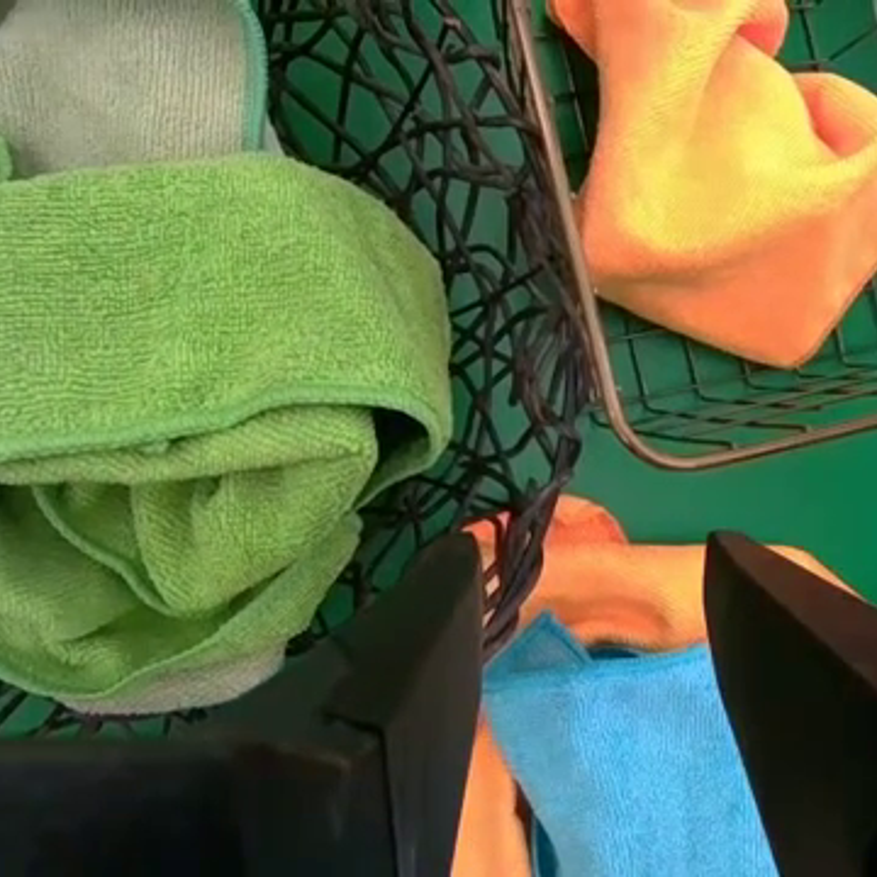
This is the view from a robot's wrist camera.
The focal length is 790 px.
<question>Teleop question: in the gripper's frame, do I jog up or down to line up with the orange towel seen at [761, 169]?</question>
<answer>The gripper should go up.</answer>
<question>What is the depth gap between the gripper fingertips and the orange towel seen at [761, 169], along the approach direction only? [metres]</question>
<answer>The orange towel seen at [761, 169]: 0.213m.</answer>
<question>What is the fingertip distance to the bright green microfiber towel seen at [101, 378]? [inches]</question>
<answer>5.9in from the fingertips.</answer>
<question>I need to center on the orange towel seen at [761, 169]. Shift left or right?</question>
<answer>That's right.</answer>
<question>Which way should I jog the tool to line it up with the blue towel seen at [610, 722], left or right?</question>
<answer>My answer: right.</answer>
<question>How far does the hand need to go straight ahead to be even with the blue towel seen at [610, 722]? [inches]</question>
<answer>Around 5.4in forward.</answer>
